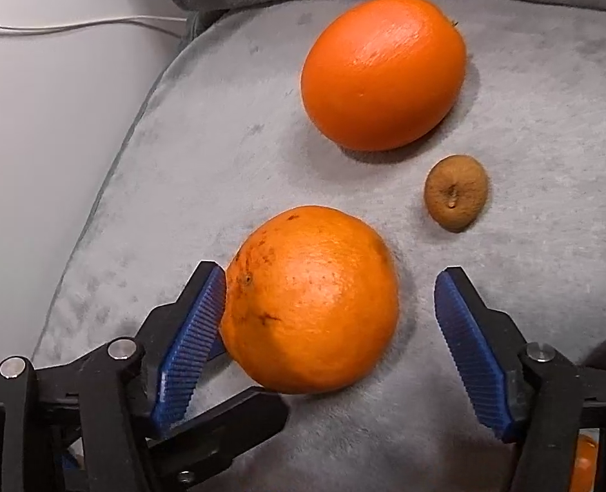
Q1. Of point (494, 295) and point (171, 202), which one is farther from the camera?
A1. Measured from the camera, the farther of point (171, 202) and point (494, 295) is point (171, 202).

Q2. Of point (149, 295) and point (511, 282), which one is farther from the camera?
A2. Measured from the camera, the farther of point (511, 282) and point (149, 295) is point (149, 295).

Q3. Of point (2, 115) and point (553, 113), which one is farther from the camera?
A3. Measured from the camera, the farther of point (553, 113) and point (2, 115) is point (2, 115).

